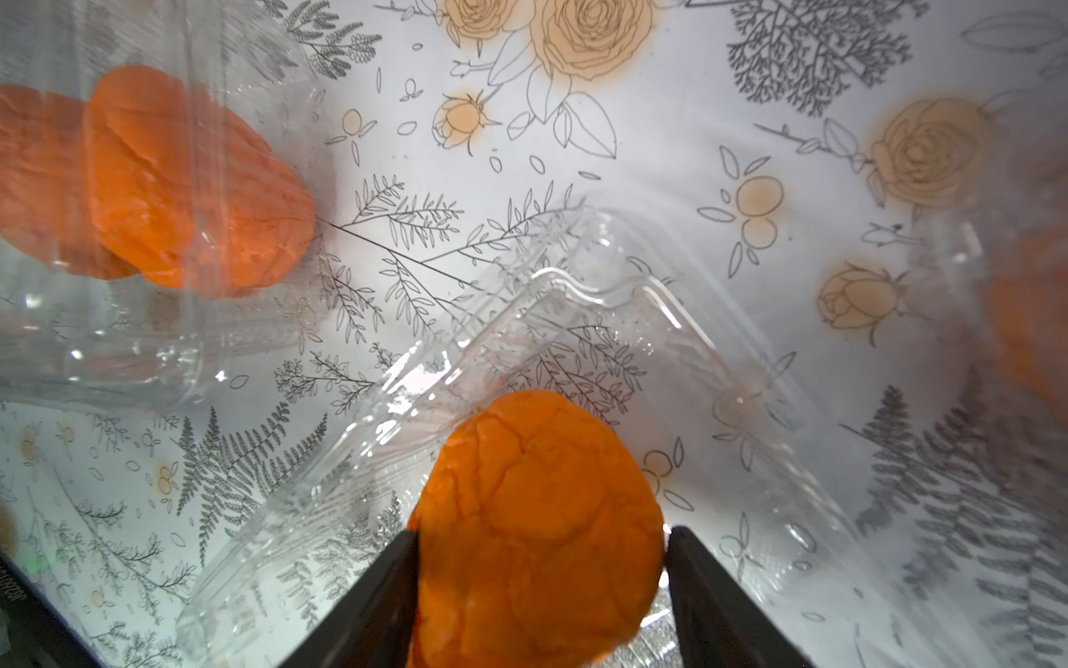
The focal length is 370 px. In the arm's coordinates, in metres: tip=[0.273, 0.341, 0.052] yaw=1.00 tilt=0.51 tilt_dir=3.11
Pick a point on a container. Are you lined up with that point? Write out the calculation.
Container: pixel (124, 344)
Where the gripper would land: (540, 550)
Error right in the picture ≈ -0.234 m
Error up in the picture ≈ 0.043 m
Picture right, in the arm's axes = (cos(yaw), sin(yaw)) = (cos(1.00), sin(1.00)) = (0.540, 0.841)
Picture up, in the arm's axes = (-sin(yaw), cos(yaw)) = (-0.841, 0.540)
Move = error right · picture right + error up · picture up = -0.234 · (0.540, 0.841) + 0.043 · (-0.841, 0.540) = (-0.163, -0.174) m
Target = tip + move = (0.273, 0.341) + (-0.163, -0.174) = (0.110, 0.167) m
Distance to move = √((-0.163)² + (-0.174)²) = 0.238 m
Lined up (within 0.02 m)? 0.238 ≥ 0.02, so no
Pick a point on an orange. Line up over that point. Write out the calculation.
Orange: pixel (535, 518)
Where the gripper would land: (540, 550)
Error right in the picture ≈ 0.002 m
Error up in the picture ≈ 0.013 m
Picture right, in the arm's axes = (cos(yaw), sin(yaw)) = (cos(1.00), sin(1.00)) = (0.540, 0.841)
Picture up, in the arm's axes = (-sin(yaw), cos(yaw)) = (-0.841, 0.540)
Move = error right · picture right + error up · picture up = 0.002 · (0.540, 0.841) + 0.013 · (-0.841, 0.540) = (-0.010, 0.009) m
Target = tip + move = (0.273, 0.341) + (-0.010, 0.009) = (0.263, 0.350) m
Distance to move = √((-0.010)² + 0.009²) = 0.013 m
Already lined up (within 0.02 m)? 0.013 < 0.02, so yes
